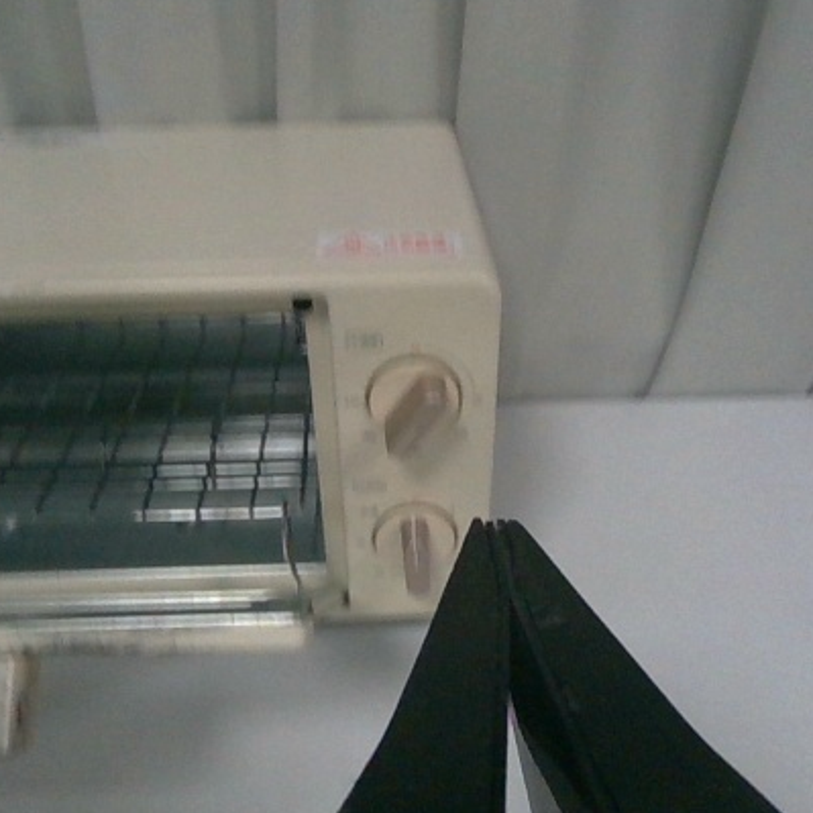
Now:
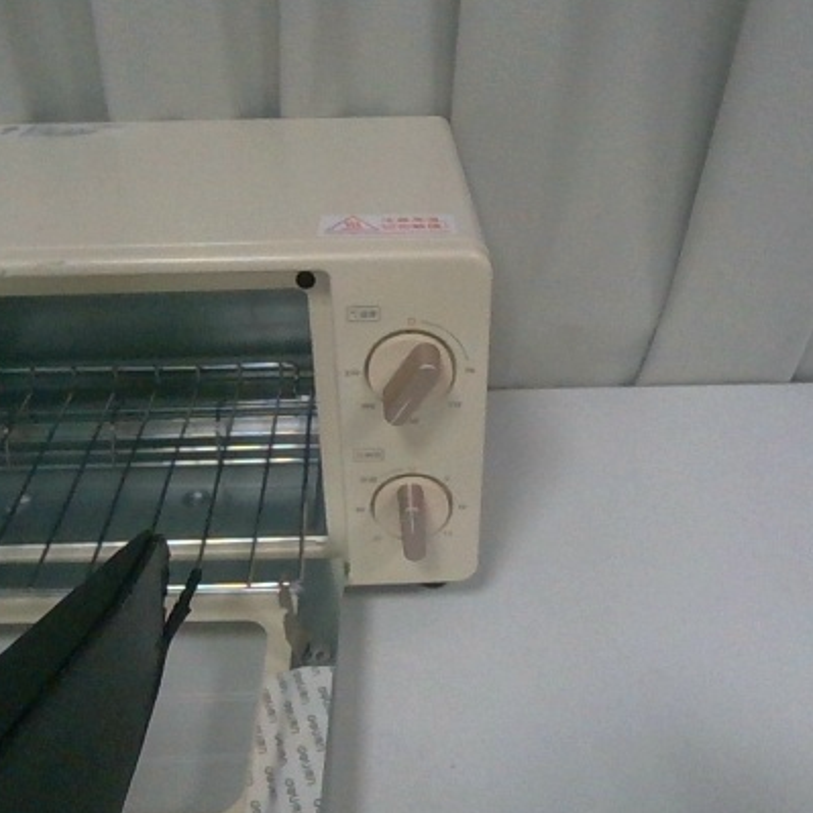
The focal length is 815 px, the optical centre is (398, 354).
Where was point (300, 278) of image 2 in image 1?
[297, 301]
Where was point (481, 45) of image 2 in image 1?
[488, 48]
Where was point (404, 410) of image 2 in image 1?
[408, 442]
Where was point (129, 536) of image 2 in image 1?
[121, 565]
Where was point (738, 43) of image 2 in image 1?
[758, 46]
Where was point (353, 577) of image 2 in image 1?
[353, 610]
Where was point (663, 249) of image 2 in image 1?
[676, 259]
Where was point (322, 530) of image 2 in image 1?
[321, 558]
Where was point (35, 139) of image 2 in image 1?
[20, 147]
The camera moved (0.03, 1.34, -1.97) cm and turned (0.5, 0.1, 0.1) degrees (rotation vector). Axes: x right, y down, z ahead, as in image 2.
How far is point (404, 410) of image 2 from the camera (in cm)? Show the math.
Match in image 1: (408, 442)
Lens distortion: small
With the camera's turn undone = (408, 442) rotated by (-0.5, -0.1, -0.1) degrees = (407, 449)
Disparity in y = 449 − 410 = 39 px
Pixels from centre = 449 − 354 = 95 px
Depth = (focal length × move down − pixels from centre × move ahead) / disparity = (815 × 1.34 − 95 × (-1.97)) / 39 = (1092.1 − (-187.15)) / 39 = 1279.25 / 39 = 32.8 cm
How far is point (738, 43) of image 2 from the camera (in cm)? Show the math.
Match in image 1: (758, 46)
Lens distortion: small
With the camera's turn undone = (758, 46) rotated by (-0.5, -0.1, -0.1) degrees = (755, 54)
Disparity in x = 755 − 738 = 17 px
Pixels from centre = 755 − 398 = 357 px
Depth = (focal length × move right − pixels from centre × move ahead) / disparity = (815 × 0.03 − 357 × (-1.97)) / 17 = (24.45 − (-703.29)) / 17 = 727.74 / 17 = 42.8 cm
